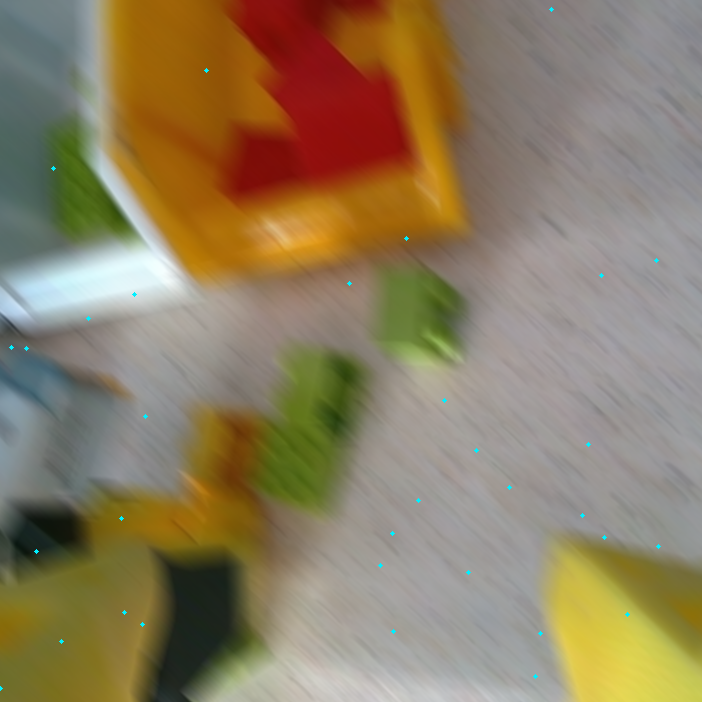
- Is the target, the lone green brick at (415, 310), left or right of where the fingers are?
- right
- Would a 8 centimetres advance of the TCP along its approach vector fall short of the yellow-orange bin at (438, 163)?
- yes
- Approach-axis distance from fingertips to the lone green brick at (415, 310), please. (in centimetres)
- around 12.4 centimetres
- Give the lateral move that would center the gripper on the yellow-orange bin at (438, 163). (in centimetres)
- 2.9 centimetres right
